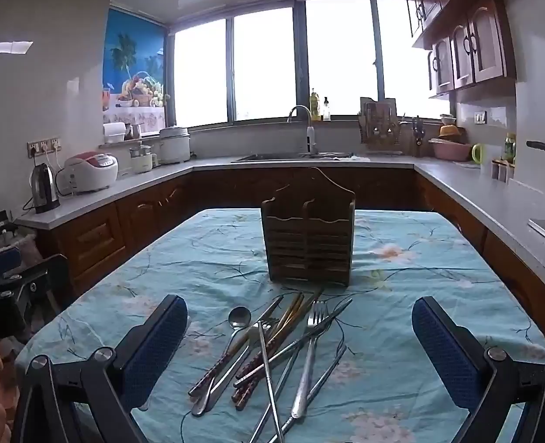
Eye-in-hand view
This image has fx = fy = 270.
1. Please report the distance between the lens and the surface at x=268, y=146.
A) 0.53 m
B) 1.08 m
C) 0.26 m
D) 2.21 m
D)
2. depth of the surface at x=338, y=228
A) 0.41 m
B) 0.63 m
A)
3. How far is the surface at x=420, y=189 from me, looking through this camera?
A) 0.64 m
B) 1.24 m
B)
